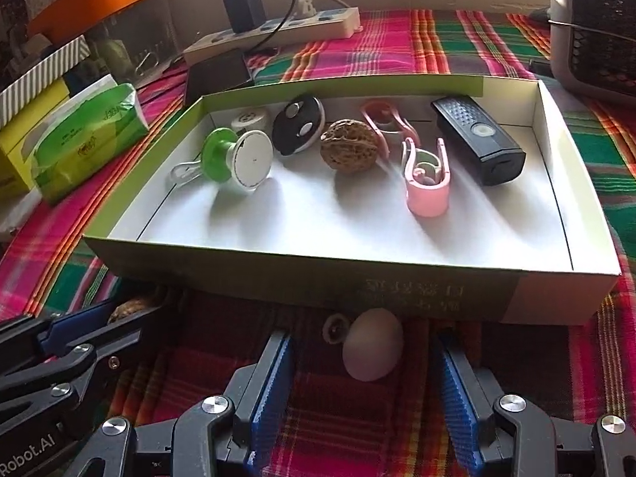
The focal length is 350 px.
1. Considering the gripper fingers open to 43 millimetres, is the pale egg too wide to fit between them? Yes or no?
no
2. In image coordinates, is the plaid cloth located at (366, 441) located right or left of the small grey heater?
left
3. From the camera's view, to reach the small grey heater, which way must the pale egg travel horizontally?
right
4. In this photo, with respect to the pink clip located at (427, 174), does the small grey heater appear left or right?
right
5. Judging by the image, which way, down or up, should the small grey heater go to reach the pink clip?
down
